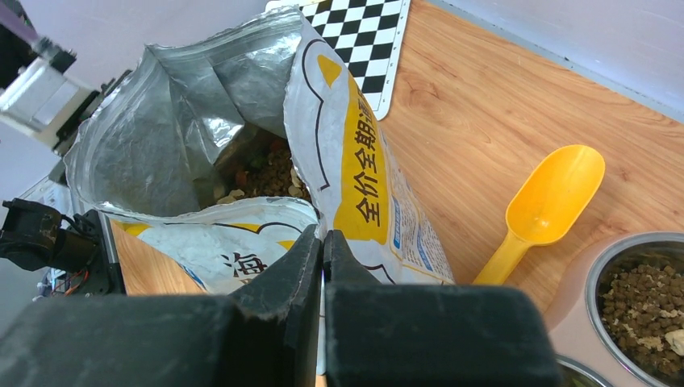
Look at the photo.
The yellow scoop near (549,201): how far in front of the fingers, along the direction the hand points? 13.9 centimeters
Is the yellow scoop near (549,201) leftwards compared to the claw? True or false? False
